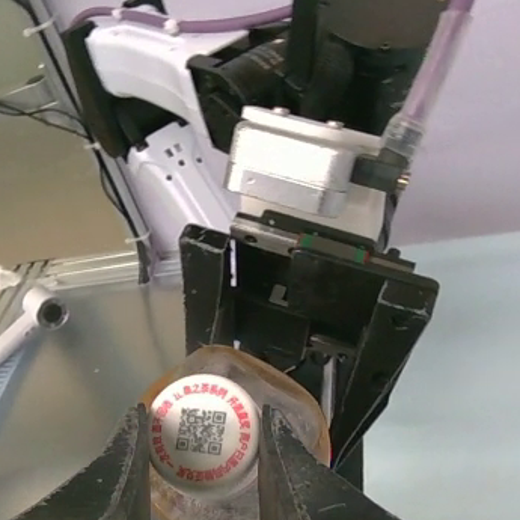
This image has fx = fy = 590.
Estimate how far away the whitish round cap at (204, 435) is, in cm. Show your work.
Actual span ≈ 2.8 cm
Edge pixels: (204, 374), (204, 492)
Span in the image = 492 - 374 = 118 px
Distance from the camera = focal length × actual span / span in the image = 590 × 2.8 / 118 = 14.0 cm
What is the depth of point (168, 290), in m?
0.91
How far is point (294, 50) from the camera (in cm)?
27.1
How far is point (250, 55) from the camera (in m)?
0.34
